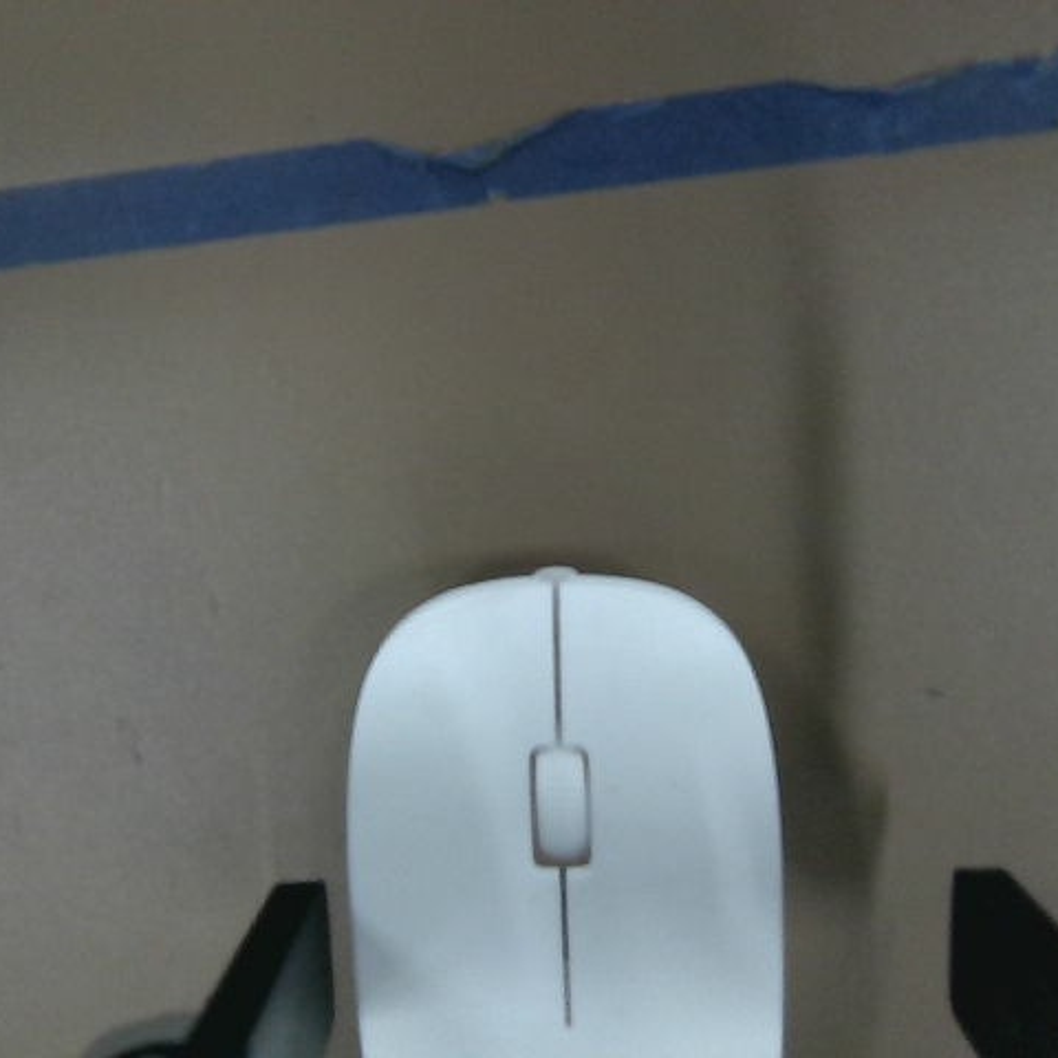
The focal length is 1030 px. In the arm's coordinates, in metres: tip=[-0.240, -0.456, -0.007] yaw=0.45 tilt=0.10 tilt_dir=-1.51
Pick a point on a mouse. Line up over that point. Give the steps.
Mouse: at (565, 836)
Where the gripper would land: (633, 898)
Gap right in the picture ≈ -0.010 m
Gap up in the picture ≈ 0.023 m
Picture right, in the arm's axes = (cos(yaw), sin(yaw)) = (cos(0.45), sin(0.45)) = (0.900, 0.435)
Picture up, in the arm's axes = (-sin(yaw), cos(yaw)) = (-0.435, 0.900)
Move = gap right × picture right + gap up × picture up = -0.010 × (0.900, 0.435) + 0.023 × (-0.435, 0.900) = (-0.019, 0.016) m
New position = tip + move = (-0.240, -0.456) + (-0.019, 0.016) = (-0.259, -0.440) m
Distance to move = √((-0.019)² + 0.016²) = 0.025 m
Lined up before moving (within 0.02 m)? 0.025 ≥ 0.02, so no
